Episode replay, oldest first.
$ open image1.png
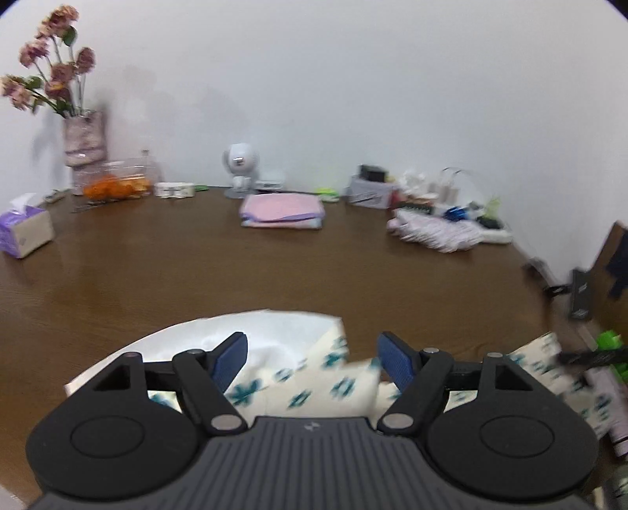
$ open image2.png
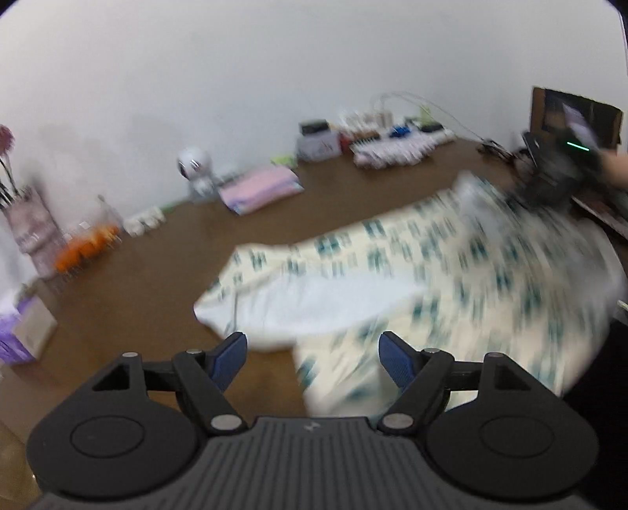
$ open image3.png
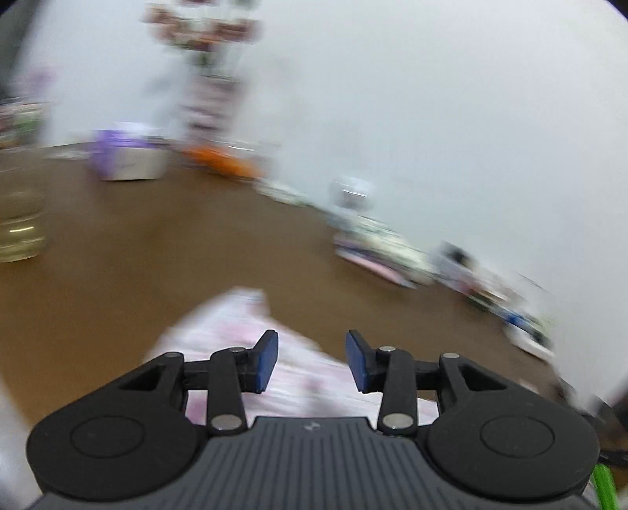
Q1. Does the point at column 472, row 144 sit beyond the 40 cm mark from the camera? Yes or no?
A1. Yes

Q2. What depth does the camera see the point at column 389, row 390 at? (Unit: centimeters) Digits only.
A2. 7.4

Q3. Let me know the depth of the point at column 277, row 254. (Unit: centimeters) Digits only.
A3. 45.4

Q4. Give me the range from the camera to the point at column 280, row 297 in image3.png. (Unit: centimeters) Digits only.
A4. 36.2

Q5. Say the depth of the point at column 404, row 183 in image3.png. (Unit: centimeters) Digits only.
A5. 71.8

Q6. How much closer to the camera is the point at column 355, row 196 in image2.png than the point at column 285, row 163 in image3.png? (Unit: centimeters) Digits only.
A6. 26.3

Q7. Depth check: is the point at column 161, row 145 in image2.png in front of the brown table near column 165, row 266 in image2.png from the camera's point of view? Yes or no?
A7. No

